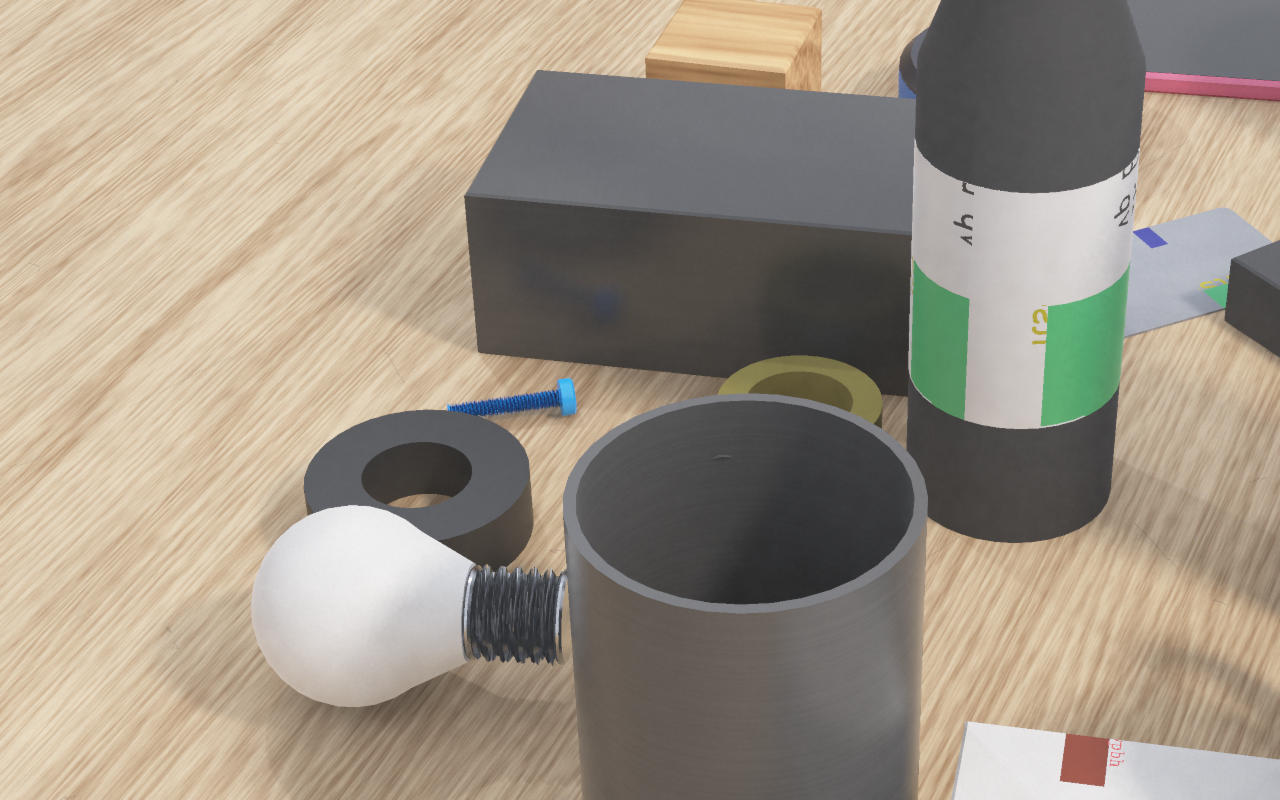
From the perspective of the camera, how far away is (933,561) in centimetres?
72.0

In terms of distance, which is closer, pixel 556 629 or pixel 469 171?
pixel 556 629

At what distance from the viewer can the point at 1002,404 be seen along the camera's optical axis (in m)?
0.699

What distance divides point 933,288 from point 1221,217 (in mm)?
212

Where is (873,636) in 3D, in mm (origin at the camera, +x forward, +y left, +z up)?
(561, -52, -52)

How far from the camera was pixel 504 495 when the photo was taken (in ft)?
2.368

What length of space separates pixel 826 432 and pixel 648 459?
0.043 m

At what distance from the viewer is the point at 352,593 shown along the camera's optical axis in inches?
25.42

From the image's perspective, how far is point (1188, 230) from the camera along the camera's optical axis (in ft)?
2.824

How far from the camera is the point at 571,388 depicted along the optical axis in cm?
78.0

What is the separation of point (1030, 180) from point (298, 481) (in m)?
0.243

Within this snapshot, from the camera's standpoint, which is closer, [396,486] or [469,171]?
[396,486]

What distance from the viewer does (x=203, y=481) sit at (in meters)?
0.765

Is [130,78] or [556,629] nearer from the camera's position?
[556,629]

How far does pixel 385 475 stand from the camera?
746 mm

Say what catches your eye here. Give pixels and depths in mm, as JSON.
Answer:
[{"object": "mug", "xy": [747, 668], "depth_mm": 553}]

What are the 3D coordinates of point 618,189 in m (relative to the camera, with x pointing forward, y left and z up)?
(0.781, 0.007, 0.065)

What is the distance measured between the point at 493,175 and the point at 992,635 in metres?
0.218
